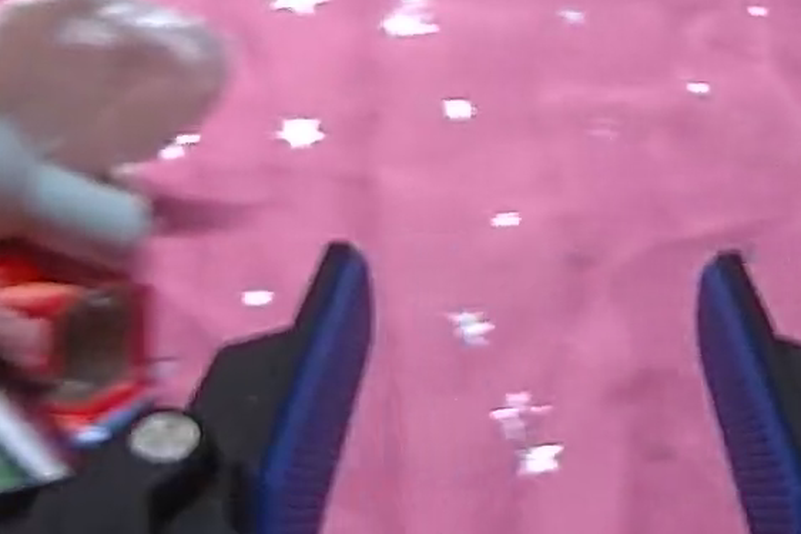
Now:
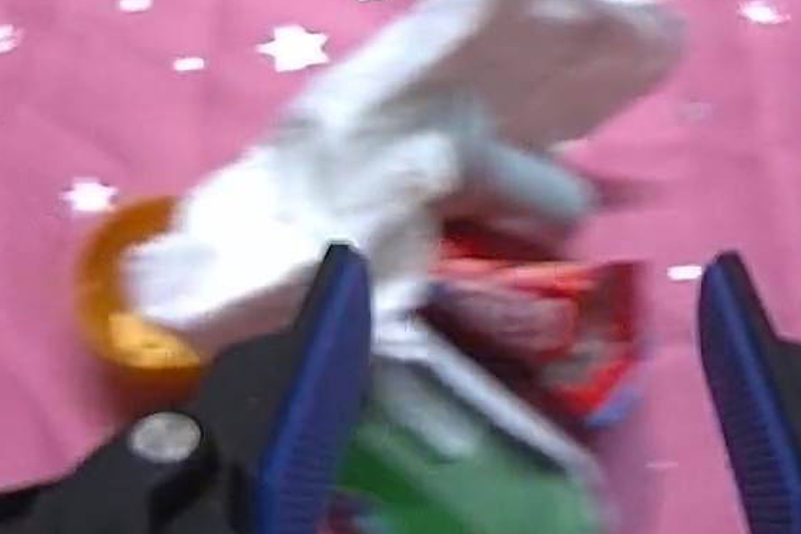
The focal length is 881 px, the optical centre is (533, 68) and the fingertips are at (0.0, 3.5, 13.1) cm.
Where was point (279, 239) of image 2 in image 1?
out of view
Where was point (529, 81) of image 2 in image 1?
[87, 105]
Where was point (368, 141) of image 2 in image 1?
out of view
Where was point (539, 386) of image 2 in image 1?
[41, 402]
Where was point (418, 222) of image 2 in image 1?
out of view
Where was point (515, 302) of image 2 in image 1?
[6, 319]
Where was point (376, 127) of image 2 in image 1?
out of view
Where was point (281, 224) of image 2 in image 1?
out of view
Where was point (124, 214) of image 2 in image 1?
out of view
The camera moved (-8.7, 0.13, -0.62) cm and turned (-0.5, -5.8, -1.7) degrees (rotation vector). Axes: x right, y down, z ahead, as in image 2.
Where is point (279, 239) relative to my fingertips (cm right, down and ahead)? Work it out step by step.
In image 1: out of view, so can't triangulate
Depth ~ 15.6 cm
Right of the camera ~ -4.7 cm
Down from the camera ~ 3.2 cm
From the fingertips = (right, down, depth) - fingertips = (-4.7, 3.2, 15.6) - (0.0, 3.5, 13.1) = (-4.7, -0.3, 2.5) cm
Would closing now pinch that exact spot? no
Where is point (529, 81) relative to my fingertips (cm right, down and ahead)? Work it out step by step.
In image 1: (87, 105)
Lens distortion: too large to triangulate
Depth ~ 19.8 cm
Right of the camera = (x - centre x) * depth / focal length = (529 - 533) * 19.8 / 881 = -0.1 cm
Down from the camera = (y - centre y) * depth / focal length = (81 - 68) * 19.8 / 881 = 0.3 cm
From the fingertips = (right, down, depth) - fingertips = (-0.1, 0.3, 19.8) - (0.0, 3.5, 13.1) = (-0.1, -3.2, 6.7) cm
Would closing now pinch that exact spot? no
